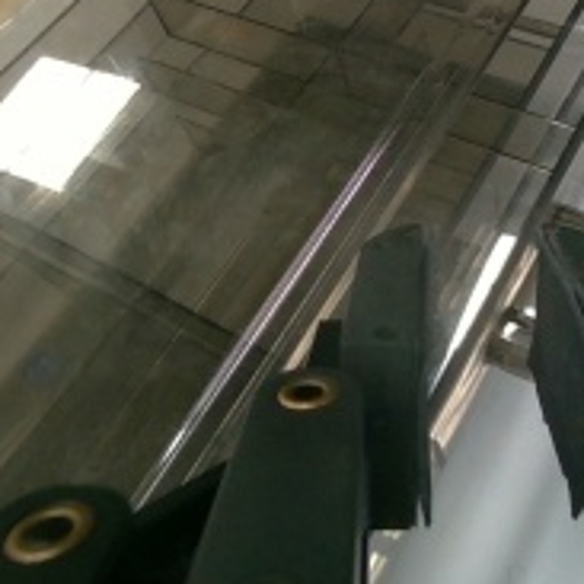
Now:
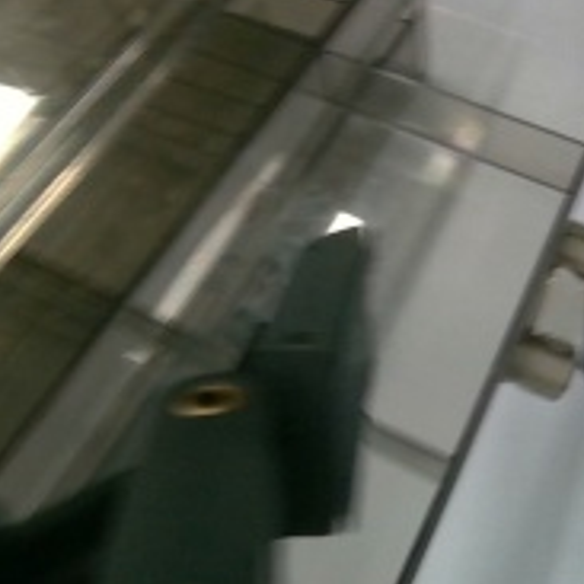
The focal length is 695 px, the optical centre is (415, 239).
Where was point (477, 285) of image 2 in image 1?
out of view
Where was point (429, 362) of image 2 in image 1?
out of view
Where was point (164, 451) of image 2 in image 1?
on the gripper
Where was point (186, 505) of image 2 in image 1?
on the gripper
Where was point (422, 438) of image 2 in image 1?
out of view
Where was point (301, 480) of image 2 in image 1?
on the gripper
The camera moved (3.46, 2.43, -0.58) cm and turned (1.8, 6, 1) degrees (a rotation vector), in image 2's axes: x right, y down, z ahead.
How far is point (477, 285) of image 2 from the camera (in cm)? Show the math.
In image 1: out of view, so can't triangulate
Estimated depth ≈ 22.4 cm
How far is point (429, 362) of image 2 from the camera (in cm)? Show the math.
In image 1: out of view, so can't triangulate
Estimated depth ≈ 21.0 cm
